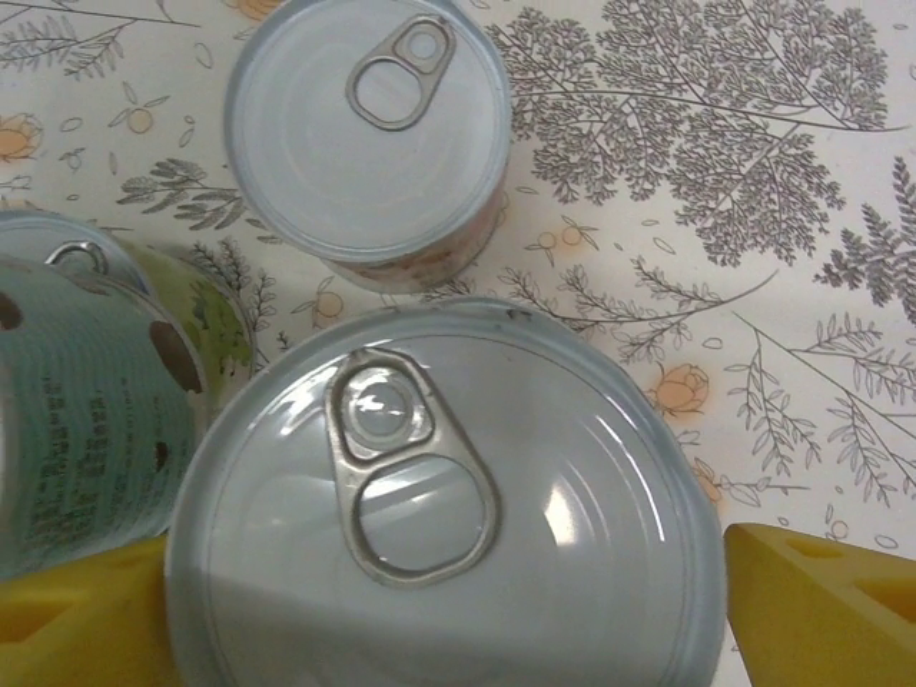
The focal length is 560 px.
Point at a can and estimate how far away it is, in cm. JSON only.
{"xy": [369, 108], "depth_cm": 14.3}
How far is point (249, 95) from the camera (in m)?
0.144
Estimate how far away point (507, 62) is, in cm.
20.4
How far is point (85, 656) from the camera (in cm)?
6.2
